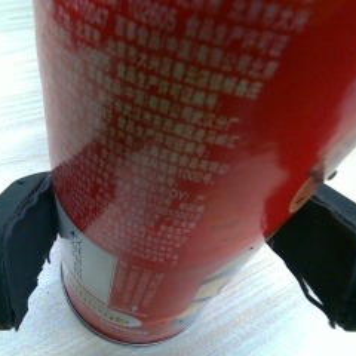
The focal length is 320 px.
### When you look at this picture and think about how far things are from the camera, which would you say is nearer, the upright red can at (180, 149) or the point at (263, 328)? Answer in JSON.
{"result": "upright red can at (180, 149)"}

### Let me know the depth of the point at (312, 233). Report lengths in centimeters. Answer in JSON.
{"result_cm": 8.6}

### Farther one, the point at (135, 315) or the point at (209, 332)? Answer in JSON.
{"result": "point at (209, 332)"}

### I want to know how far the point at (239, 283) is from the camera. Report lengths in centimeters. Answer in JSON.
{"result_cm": 16.1}

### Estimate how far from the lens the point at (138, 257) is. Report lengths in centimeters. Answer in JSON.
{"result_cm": 6.5}

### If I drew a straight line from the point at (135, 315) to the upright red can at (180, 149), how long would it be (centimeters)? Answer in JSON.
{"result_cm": 8.0}

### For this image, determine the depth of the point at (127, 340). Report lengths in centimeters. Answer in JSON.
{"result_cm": 12.6}

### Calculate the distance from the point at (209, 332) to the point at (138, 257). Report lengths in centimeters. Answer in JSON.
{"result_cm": 9.5}

